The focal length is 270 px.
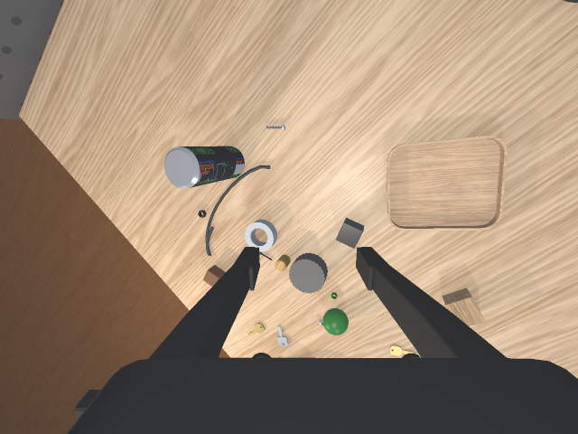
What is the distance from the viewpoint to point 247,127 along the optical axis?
0.444 m

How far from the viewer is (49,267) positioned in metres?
1.723

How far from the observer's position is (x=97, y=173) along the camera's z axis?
22.25 inches

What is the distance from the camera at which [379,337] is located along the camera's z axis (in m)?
0.465

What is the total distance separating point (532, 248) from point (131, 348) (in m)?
1.991

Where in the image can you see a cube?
(349, 232)

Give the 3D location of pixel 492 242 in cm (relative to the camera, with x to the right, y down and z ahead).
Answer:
(28.2, 3.6, 37.9)

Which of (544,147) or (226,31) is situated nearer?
(544,147)

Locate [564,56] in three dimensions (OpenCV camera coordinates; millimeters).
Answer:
(313, -182, 311)

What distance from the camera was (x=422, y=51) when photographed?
1.148 ft

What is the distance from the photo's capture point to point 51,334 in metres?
1.901

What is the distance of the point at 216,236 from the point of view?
51.5cm

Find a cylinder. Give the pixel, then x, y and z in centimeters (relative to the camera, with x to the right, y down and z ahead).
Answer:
(283, 262), at (-1.0, 7.6, 45.3)

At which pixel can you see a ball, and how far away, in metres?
[335,321], 0.439 metres

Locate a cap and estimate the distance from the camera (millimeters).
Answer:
(308, 273), 445 millimeters

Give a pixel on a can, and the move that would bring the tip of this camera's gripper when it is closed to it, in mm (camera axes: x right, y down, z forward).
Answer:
[202,165], offset (-121, -91, 175)

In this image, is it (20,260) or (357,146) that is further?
(20,260)

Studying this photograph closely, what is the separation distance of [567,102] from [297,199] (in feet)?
1.159

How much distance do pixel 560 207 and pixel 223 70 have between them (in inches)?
19.92

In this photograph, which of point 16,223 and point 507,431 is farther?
point 16,223

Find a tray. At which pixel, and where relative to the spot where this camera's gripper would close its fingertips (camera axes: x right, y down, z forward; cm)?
(447, 183), offset (20.6, -7.0, 20.3)

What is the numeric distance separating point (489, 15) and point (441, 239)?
0.280 m

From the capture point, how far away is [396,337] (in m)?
0.456
